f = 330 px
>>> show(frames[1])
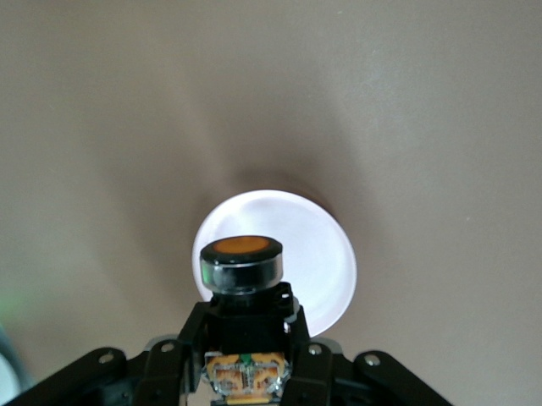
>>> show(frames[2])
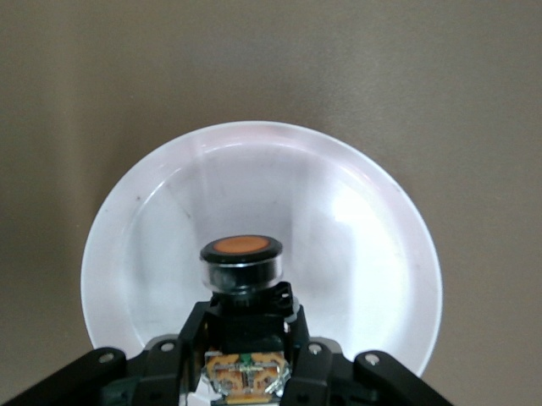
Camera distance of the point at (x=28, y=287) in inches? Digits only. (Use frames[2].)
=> 7.6
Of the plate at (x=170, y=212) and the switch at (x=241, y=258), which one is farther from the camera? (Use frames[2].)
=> plate
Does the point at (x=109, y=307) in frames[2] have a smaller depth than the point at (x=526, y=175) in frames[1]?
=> yes
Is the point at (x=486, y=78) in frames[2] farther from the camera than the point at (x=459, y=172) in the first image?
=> no
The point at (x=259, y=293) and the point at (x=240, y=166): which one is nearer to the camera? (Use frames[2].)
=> point at (x=259, y=293)
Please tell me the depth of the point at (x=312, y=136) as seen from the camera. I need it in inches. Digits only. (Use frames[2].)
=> 6.0
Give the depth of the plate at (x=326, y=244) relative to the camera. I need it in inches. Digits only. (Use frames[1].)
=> 14.1
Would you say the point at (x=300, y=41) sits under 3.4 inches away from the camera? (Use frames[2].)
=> no
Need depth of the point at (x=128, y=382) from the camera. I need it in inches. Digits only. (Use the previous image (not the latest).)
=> 4.2
